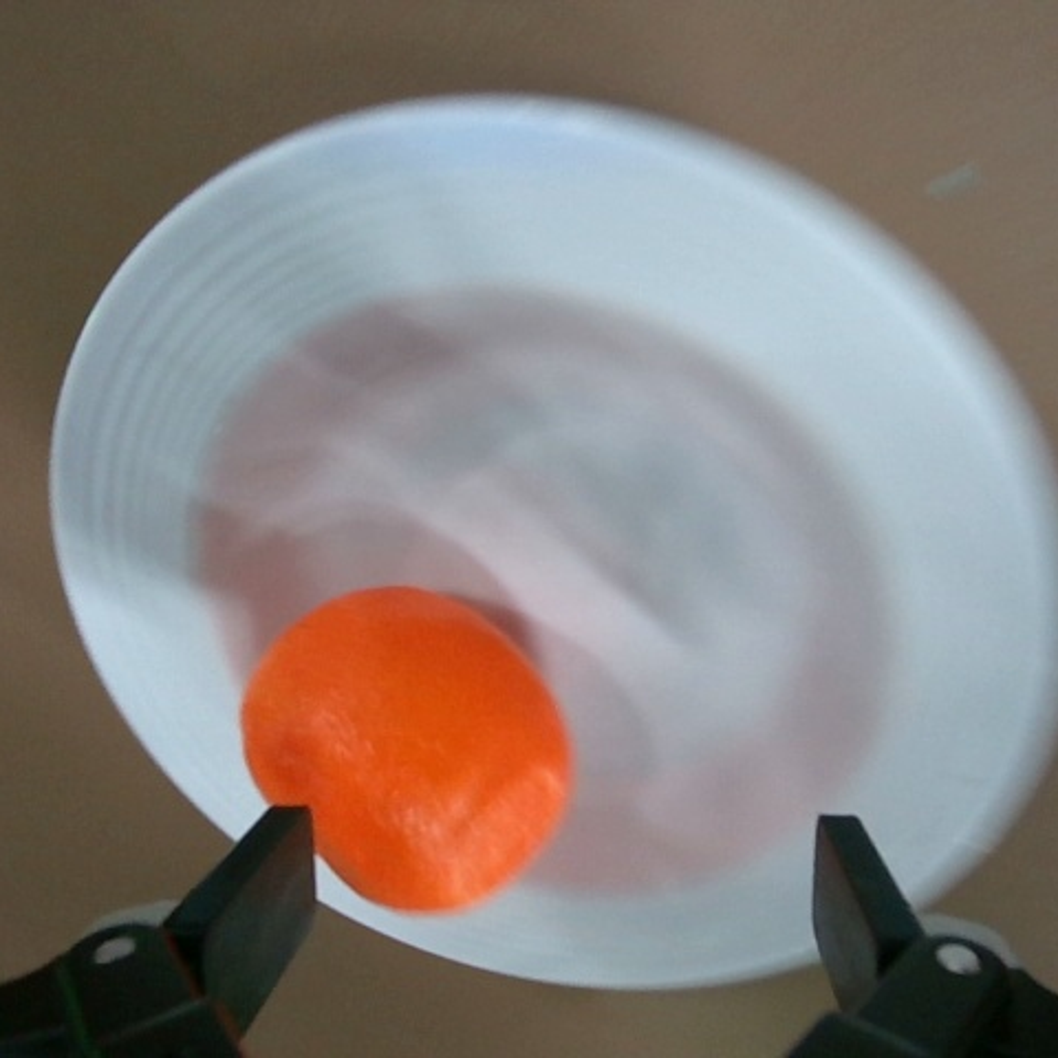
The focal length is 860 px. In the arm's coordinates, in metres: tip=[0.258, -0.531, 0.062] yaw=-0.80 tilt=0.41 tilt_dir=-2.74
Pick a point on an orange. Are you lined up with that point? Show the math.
Orange: at (411, 746)
Going straight down, the gripper lands at: (609, 696)
Gap right in the picture ≈ -0.032 m
Gap up in the picture ≈ 0.017 m (measured parallel to the ground, though from here the point appears below the landing spot)
Picture right, in the arm's axes = (cos(yaw), sin(yaw)) = (cos(-0.80), sin(-0.80)) = (0.697, -0.717)
Picture up, in the arm's axes = (-sin(yaw), cos(yaw)) = (0.717, 0.697)
Move = gap right × picture right + gap up × picture up = -0.032 × (0.697, -0.717) + 0.017 × (0.717, 0.697) = (-0.010, 0.035) m
Target = tip + move = (0.258, -0.531) + (-0.010, 0.035) = (0.248, -0.496) m
Distance to move = √((-0.010)² + 0.035²) = 0.036 m
Lined up (within 0.02 m)? 0.036 ≥ 0.02, so no
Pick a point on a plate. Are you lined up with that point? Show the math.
Plate: at (922, 441)
Going straight down, the gripper lands at: (609, 696)
Gap right in the picture ≈ 0.063 m
Gap up in the picture ≈ 0.072 m
Picture right, in the arm's axes = (cos(yaw), sin(yaw)) = (cos(-0.80), sin(-0.80)) = (0.697, -0.717)
Picture up, in the arm's axes = (-sin(yaw), cos(yaw)) = (0.717, 0.697)
Move = gap right × picture right + gap up × picture up = 0.063 × (0.697, -0.717) + 0.072 × (0.717, 0.697) = (0.096, 0.005) m
Target = tip + move = (0.258, -0.531) + (0.096, 0.005) = (0.354, -0.526) m
Distance to move = √(0.096² + 0.005²) = 0.096 m
Lined up (within 0.02 m)? 0.096 ≥ 0.02, so no
